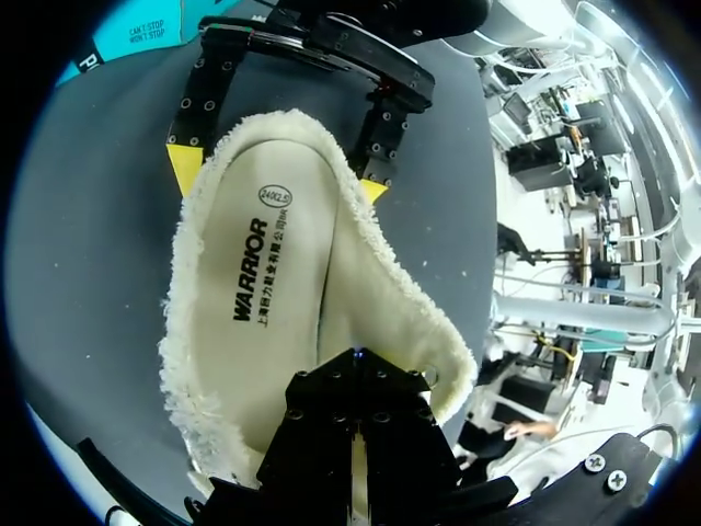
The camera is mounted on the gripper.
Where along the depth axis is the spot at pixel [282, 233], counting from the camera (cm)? Approximately 10.7 centimetres
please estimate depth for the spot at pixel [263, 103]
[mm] Approximately 122 millimetres
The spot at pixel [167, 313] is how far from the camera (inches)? Approximately 3.9 inches
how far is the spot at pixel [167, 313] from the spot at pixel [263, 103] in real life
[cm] Approximately 15.0 centimetres
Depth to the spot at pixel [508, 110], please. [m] Approximately 1.154 metres
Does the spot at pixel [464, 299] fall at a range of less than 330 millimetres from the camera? Yes
